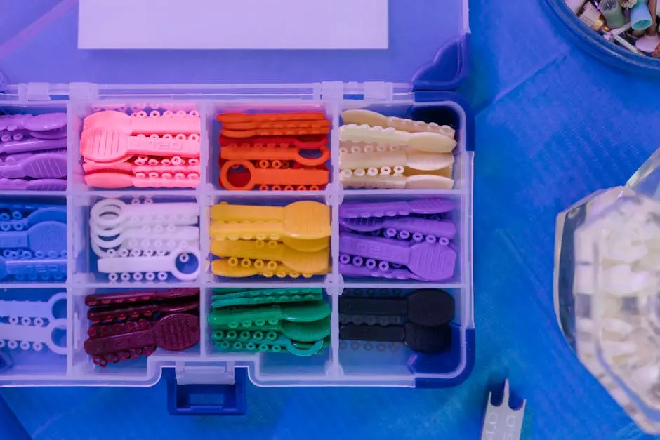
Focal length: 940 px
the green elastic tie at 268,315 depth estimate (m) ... 0.318
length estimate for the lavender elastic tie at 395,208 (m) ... 0.039
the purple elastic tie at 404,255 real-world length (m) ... 0.040
